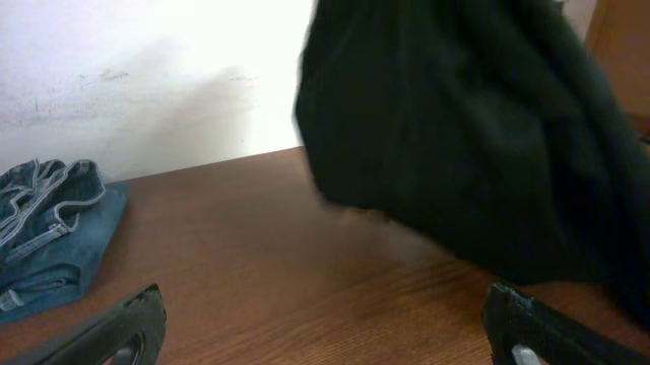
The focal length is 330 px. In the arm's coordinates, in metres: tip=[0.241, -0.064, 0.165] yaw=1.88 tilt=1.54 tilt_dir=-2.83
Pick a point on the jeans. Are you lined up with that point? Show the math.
Jeans: pixel (46, 282)
Spot straight below the gripper: below the picture
Gap right in the picture: about -0.273 m
Gap up in the picture: about 0.164 m
Picture right, in the arm's axes = (cos(yaw), sin(yaw)) = (cos(1.88), sin(1.88)) = (-0.304, 0.953)
Picture up, in the arm's axes = (-sin(yaw), cos(yaw)) = (-0.953, -0.304)
Move = gap right * picture right + gap up * picture up = -0.273 * (-0.304, 0.953) + 0.164 * (-0.953, -0.304) = (-0.073, -0.310) m
Target = tip + move = (0.241, -0.064) + (-0.073, -0.310) = (0.168, -0.374) m
Distance to move = sqrt((-0.073)^2 + (-0.310)^2) = 0.318 m
Lined up (within 0.02 m)? 0.318 >= 0.02, so no
